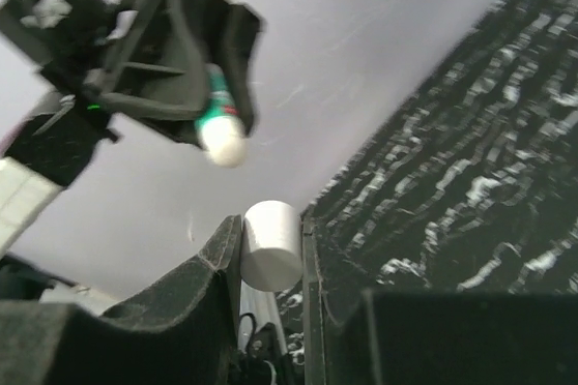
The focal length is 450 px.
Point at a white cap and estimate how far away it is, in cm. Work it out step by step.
Location: (222, 131)
Edge pixels: (201, 146), (245, 137)
Apparent size = √((245 - 201)² + (146 - 137)²) = 45 px
Real size ≈ 2.1 cm
Depth = focal length · real size / apparent size = 450 · 2.1 / 45 = 21.0 cm
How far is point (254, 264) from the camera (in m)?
0.129
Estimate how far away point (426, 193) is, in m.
0.608
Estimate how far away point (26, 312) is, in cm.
3.4
